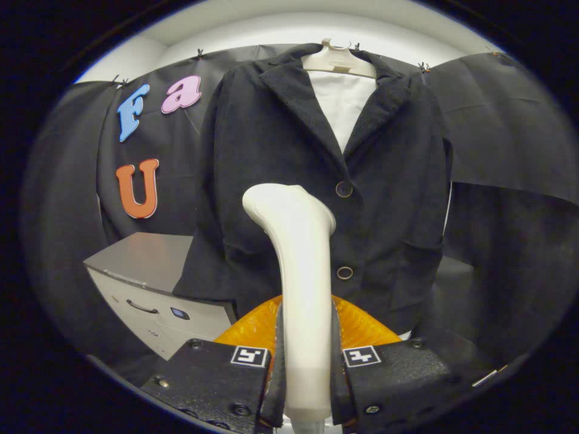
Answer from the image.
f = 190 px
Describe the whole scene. A dark jacket with a white lining hangs against black fabric, seen through a wide fisheye lens. Three colourful letters are on the black backdrop to the left, above a light-coloured drawer unit. In the foreground, black gripper jaws with square markers hold a smooth, off-white curved object.
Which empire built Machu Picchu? The Inca Empire
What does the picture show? A gripper holds a pale, curved object in front of a dark jacket on a hanger, with colourful letters and a small drawer unit to the left.
Between the surface at <278, 330> and the dark jacket at <281, 150>, what's the distance? A rough figure will do. Use a full sentence. The direct distance between the surface at <278, 330> and the dark jacket at <281, 150> works out to 218mm.
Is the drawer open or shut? Shut
What's the depth to the dark jacket at <281, 150>? A rough figure will do. Use a full sentence. The distance from the camera to the dark jacket at <281, 150> comes out to 231mm.
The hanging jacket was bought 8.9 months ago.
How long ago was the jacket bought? 8.9 months ago
